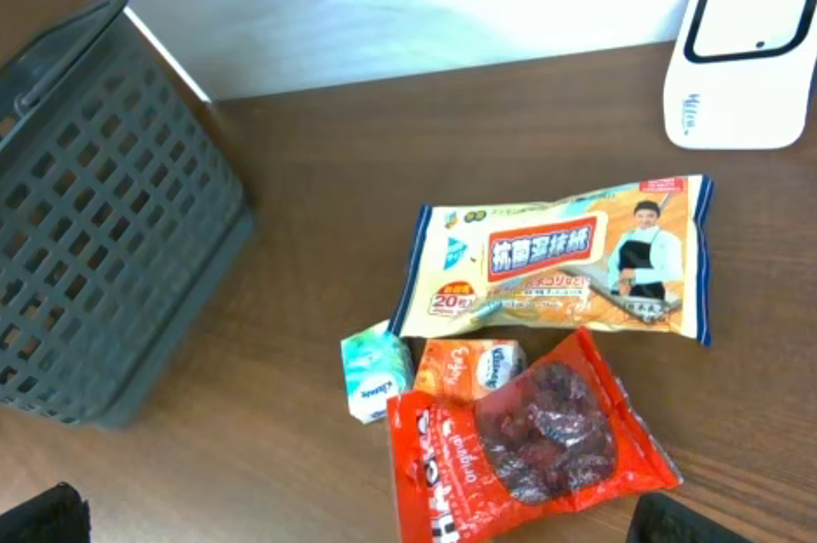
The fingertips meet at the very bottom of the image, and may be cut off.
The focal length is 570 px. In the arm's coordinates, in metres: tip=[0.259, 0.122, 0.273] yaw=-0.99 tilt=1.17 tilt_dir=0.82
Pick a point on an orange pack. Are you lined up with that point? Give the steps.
Orange pack: at (467, 366)
Spot straight below the gripper: below the image
Gap right in the image ≈ -0.053 m
Gap up in the image ≈ 0.196 m
Image right, in the arm's axes = (cos(yaw), sin(yaw)) = (cos(-0.99), sin(-0.99)) = (0.549, -0.836)
Image up, in the arm's axes = (-sin(yaw), cos(yaw)) = (0.836, 0.549)
Move = gap right × image right + gap up × image up = -0.053 × (0.549, -0.836) + 0.196 × (0.836, 0.549) = (0.135, 0.152) m
Target = tip + move = (0.259, 0.122) + (0.135, 0.152) = (0.394, 0.274) m
Length of the move = √(0.135² + 0.152²) = 0.203 m
Lined up (within 0.02 m)? 0.203 ≥ 0.02, so no
